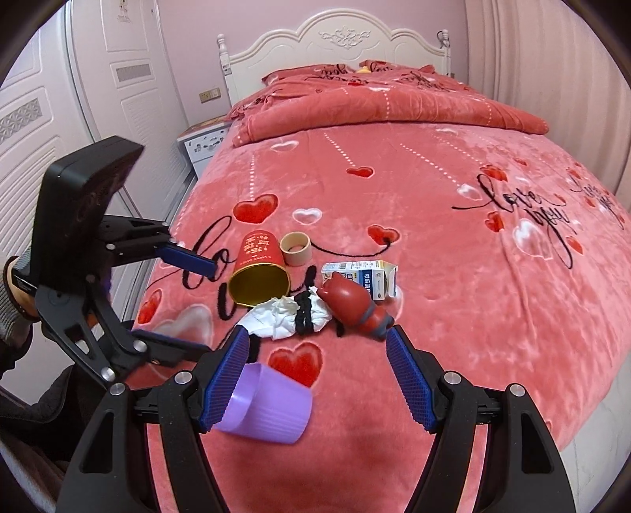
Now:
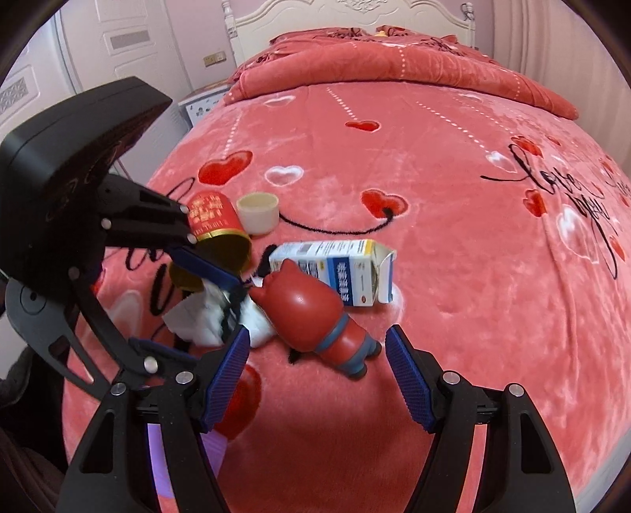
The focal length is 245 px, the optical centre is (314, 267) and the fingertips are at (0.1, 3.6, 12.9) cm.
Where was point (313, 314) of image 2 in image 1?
[356, 301]
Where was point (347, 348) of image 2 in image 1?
[376, 321]
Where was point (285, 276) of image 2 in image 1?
[336, 281]
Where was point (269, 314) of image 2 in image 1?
[330, 305]
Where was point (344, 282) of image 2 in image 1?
[368, 285]
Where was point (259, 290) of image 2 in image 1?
[322, 291]
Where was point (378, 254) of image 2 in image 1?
[387, 268]
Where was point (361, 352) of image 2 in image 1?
[384, 323]
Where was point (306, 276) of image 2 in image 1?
[349, 280]
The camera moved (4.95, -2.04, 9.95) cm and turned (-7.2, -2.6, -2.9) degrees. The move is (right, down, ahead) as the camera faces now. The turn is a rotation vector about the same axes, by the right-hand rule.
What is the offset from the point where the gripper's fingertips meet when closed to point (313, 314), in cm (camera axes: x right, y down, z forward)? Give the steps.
Match in image 1: (356, 301)
Lens distortion: small
Without the rotation = (356, 301) rotated by (7.2, 2.6, 2.9) degrees = (366, 273)
Shift in x = 366 − 313 = 53 px
Pixels from centre = 366 − 314 = 52 px
Depth = (focal length × move right − pixels from centre × move ahead) / shift = (245 × 4.95 − 52 × 9.95) / 53 = (1212.75 − 517.4) / 53 = 695.35 / 53 = 13.1 cm
Right of the camera = (x − centre x) × depth / focal length = (313 − 314) × 13.1 / 245 = -0.1 cm
Down from the camera = (y − centre y) × depth / focal length = (314 − 267) × 13.1 / 245 = 2.5 cm
From the fingertips = (right, down, depth) − fingertips = (-0.1, 2.5, 13.1) − (0.1, 3.6, 12.9) = (-0.2, -1.1, 0.2) cm
Between the fingers? maybe
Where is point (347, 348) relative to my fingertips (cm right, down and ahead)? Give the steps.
Match in image 1: (376, 321)
Lens distortion: small
Without the rotation = (376, 321) rotated by (7.2, 2.6, 2.9) degrees = (385, 293)
Shift in y = 293 − 348 = -55 px
Pixels from centre = 293 − 267 = 26 px
Depth = (focal length × move down − pixels from centre × move ahead) / shift = (245 × (-2.04) − 26 × 9.95) / (-55) = (-499.8 − 258.7) / (-55) = -758.5 / (-55) = 13.8 cm
Right of the camera ≈ 1.9 cm
Down from the camera ≈ 4.8 cm
From the fingertips = (right, down, depth) − fingertips = (1.9, 4.8, 13.8) − (0.1, 3.6, 12.9) = (1.8, 1.2, 0.9) cm
Between the fingers? maybe
